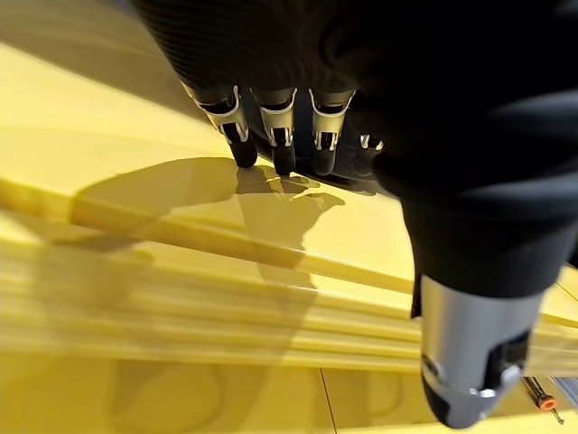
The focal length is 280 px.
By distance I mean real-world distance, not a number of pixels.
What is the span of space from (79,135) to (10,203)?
0.146ft

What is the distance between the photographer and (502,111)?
0.145ft

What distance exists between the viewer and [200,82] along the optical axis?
0.292 ft

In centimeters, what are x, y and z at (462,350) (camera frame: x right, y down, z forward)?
(4.0, 2.8, 6.7)

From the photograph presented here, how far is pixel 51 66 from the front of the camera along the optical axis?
156mm

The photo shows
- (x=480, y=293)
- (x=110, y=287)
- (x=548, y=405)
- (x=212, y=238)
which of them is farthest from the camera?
(x=548, y=405)

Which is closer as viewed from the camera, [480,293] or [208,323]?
[480,293]

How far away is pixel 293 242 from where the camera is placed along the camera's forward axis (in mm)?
124

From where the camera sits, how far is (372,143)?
0.178 metres

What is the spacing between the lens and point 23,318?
8.3 cm

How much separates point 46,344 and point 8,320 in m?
0.014

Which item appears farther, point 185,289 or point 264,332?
point 264,332

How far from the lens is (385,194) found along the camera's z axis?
22.2cm

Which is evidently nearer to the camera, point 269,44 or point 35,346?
point 269,44

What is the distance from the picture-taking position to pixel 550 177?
0.046 m

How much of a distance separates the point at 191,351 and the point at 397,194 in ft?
0.306

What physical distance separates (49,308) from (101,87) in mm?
137

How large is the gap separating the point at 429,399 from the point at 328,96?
0.121 metres

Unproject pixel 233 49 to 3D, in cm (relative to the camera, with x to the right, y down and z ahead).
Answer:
(-1.6, -4.6, 7.2)

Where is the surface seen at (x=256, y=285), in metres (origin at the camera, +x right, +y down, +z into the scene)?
(-0.014, 0.018, 0.099)

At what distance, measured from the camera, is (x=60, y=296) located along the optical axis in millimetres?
82

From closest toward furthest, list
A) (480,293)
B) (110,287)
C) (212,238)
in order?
1. (480,293)
2. (110,287)
3. (212,238)

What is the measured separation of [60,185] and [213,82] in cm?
6.1
